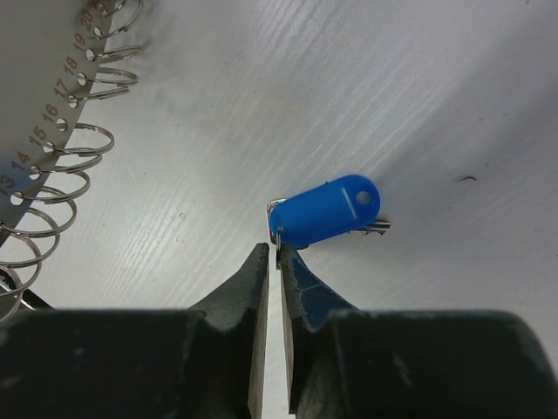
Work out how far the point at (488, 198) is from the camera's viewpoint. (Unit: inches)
About 4.7in

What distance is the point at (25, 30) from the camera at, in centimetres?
About 9.1cm

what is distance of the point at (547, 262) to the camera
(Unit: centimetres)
About 12.4cm

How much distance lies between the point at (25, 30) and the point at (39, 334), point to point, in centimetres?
About 9.6cm

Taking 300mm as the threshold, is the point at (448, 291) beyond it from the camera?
No

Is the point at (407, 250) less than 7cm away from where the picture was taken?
No

